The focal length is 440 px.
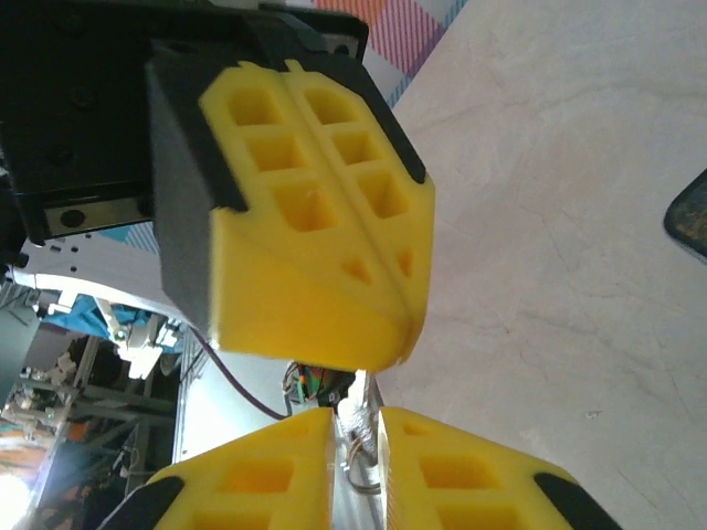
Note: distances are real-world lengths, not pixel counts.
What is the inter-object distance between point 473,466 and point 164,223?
0.079m

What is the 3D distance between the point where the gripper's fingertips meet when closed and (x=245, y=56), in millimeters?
85

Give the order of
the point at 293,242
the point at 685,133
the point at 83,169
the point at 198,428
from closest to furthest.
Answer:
1. the point at 293,242
2. the point at 83,169
3. the point at 685,133
4. the point at 198,428

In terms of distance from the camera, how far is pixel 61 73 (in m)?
0.088

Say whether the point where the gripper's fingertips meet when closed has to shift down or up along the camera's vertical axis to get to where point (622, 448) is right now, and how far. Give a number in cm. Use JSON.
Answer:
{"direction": "down", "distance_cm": 7.4}

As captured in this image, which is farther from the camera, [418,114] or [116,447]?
[116,447]

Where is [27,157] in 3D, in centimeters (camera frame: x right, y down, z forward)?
(-7.2, -2.4, 9.6)

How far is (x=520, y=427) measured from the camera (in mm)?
313

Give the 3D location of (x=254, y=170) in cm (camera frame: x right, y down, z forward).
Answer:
(-1.6, -1.7, 7.5)

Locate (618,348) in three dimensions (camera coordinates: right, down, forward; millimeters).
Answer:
(175, 53, 279)

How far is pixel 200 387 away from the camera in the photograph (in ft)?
3.018

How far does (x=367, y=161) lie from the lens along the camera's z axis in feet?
0.315

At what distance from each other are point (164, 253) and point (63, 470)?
12.289 feet

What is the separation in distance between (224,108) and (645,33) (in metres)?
0.404

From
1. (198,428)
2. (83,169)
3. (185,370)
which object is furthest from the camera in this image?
(185,370)

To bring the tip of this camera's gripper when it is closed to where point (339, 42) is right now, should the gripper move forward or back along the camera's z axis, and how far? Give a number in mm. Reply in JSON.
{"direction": "forward", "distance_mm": 41}

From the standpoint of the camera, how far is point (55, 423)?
286.5 centimetres

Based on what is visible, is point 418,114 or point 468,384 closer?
point 468,384

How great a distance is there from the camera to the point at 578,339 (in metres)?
0.302

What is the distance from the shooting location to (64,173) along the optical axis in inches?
4.06

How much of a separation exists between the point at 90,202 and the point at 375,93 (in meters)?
0.081

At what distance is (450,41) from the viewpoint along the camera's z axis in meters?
0.590

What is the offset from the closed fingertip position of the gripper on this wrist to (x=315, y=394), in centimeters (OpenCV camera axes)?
(-4.2, 12.1, 43.4)

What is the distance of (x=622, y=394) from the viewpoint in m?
0.267

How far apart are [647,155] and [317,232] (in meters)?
0.329

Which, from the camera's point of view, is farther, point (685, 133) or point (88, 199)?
point (685, 133)

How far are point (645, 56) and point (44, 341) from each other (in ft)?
13.914
